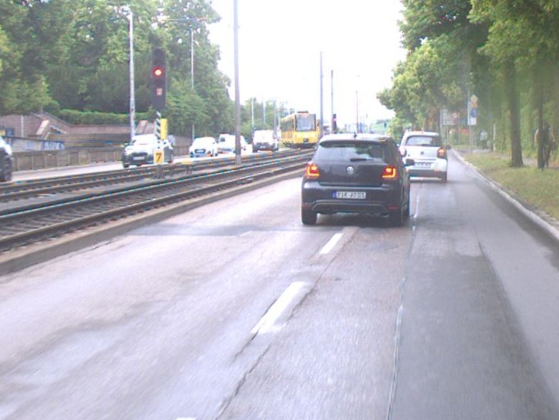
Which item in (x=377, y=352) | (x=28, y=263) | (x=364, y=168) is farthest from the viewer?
(x=364, y=168)

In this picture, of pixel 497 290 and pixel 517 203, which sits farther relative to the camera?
pixel 517 203

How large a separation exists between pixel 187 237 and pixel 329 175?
2794mm

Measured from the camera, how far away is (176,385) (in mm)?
7529

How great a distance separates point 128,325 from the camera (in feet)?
32.3

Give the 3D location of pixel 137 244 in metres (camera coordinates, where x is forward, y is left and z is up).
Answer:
(16.73, 1.85, -0.42)

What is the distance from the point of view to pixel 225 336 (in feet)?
30.1

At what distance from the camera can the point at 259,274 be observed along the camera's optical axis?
13.2m

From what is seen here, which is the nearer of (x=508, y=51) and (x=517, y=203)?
(x=517, y=203)

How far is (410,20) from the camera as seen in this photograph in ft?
146

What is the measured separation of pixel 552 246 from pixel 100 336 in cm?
818

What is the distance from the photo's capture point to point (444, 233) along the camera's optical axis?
18.2 m

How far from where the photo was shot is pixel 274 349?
870 cm

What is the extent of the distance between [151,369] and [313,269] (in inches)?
212

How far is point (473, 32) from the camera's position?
43666 millimetres

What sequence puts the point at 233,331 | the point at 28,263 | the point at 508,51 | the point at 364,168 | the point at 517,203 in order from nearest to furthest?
the point at 233,331 < the point at 28,263 < the point at 364,168 < the point at 517,203 < the point at 508,51

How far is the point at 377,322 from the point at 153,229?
940cm

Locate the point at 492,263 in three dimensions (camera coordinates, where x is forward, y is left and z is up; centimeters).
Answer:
(1412, -244, -59)

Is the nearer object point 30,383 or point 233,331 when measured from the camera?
point 30,383

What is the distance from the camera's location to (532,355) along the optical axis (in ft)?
27.6

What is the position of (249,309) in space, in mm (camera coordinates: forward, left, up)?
(10626, 236, -796)

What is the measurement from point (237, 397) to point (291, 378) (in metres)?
0.61

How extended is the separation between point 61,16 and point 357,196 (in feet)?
167
